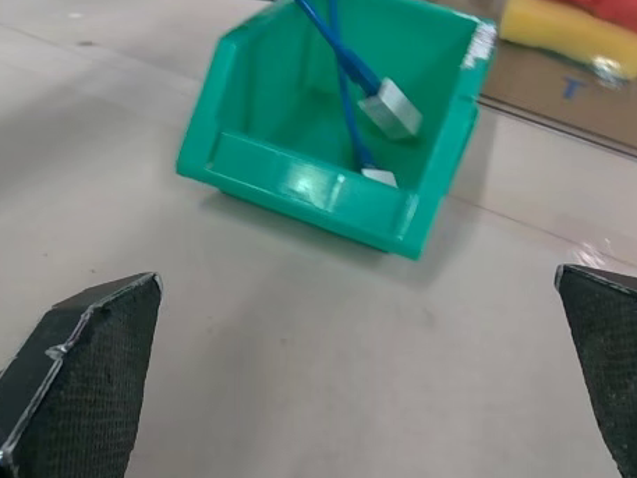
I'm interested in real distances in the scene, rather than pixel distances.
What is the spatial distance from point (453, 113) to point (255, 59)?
96 mm

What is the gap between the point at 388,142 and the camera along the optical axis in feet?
1.085

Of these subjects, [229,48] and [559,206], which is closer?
[229,48]

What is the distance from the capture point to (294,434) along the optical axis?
0.190 metres

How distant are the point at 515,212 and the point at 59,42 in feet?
1.039

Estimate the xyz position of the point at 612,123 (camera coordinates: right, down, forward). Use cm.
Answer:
(21.0, -8.3, 39.2)

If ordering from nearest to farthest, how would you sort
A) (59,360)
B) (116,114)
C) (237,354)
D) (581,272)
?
(59,360) < (581,272) < (237,354) < (116,114)

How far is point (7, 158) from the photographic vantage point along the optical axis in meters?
0.272

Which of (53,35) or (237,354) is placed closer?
(237,354)

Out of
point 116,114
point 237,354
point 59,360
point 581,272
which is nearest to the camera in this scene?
point 59,360

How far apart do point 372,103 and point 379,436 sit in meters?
0.183

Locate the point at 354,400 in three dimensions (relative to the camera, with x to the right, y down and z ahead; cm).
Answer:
(1.3, 5.9, 20.4)

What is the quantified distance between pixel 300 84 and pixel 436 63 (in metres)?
0.083

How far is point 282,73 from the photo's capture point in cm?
29.1

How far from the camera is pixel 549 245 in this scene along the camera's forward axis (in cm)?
29.7

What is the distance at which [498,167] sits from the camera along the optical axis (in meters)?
0.354

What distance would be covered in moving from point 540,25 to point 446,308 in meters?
0.234

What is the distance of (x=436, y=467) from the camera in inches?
7.39

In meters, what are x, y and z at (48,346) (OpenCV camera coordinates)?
(-0.034, 0.013, 0.068)

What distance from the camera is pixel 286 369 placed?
0.687 feet

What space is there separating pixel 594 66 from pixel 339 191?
0.243m

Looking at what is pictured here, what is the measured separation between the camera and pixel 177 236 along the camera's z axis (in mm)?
254
